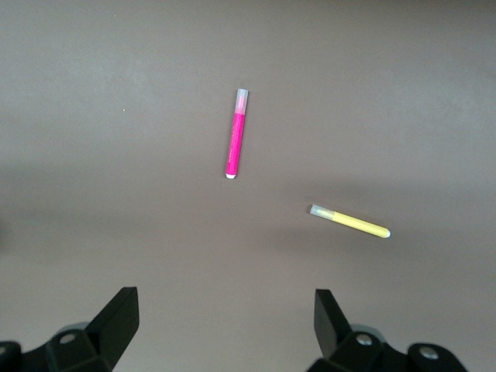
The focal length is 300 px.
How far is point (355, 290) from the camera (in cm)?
50.8
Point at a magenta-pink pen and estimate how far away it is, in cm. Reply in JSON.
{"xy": [238, 120], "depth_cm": 44.9}
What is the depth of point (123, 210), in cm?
48.6
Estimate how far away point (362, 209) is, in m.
0.481
